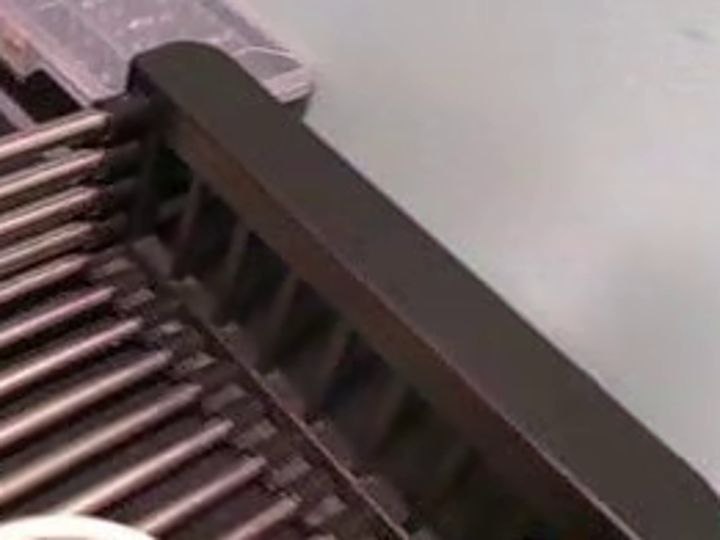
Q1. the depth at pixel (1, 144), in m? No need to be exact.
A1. 0.30 meters from the camera.

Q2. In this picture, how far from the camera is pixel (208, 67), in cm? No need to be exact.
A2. 34 centimeters from the camera.

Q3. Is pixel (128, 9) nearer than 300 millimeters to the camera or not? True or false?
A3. False

